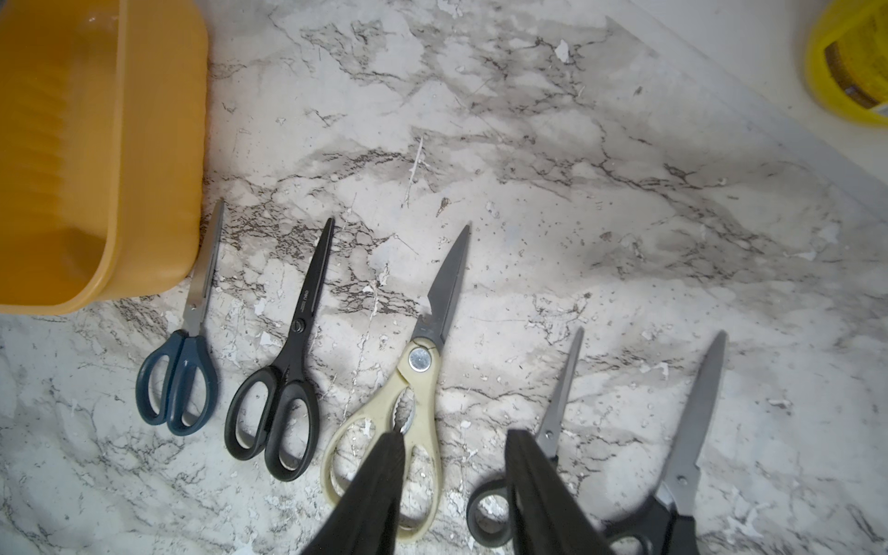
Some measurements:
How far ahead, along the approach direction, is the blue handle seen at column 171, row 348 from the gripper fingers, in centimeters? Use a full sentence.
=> In the gripper's forward direction, the gap from the tips to the blue handle seen at column 171, row 348 measures 12.5 centimeters.
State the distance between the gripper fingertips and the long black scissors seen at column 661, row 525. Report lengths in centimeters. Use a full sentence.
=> Distance from the claw tips to the long black scissors seen at column 661, row 525 is estimated at 16.6 centimeters.
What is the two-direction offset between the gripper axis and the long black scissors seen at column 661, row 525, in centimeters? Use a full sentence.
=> To line the gripper up with the long black scissors seen at column 661, row 525 in its own frame, it should move 12.1 centimeters to the right and 10.8 centimeters down.
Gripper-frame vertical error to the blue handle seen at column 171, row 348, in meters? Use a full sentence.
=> The TCP, moving up or down in the gripper frame to center on the blue handle seen at column 171, row 348, needs to go 0.065 meters down.
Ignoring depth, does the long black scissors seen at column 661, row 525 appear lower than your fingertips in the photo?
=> Yes.
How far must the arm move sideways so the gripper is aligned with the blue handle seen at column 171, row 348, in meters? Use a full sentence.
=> The TCP must translate sideways to align with the blue handle seen at column 171, row 348, by 0.212 meters to the left.
